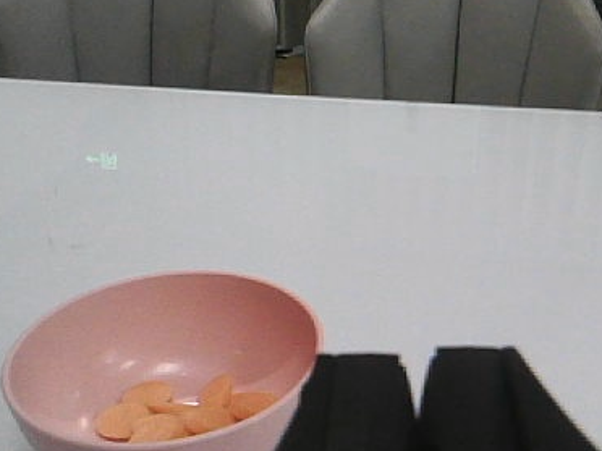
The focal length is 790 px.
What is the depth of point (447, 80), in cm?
131.4
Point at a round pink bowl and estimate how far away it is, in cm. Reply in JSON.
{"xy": [196, 325], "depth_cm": 41.4}
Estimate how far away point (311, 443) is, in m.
0.098
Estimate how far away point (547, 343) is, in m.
0.472
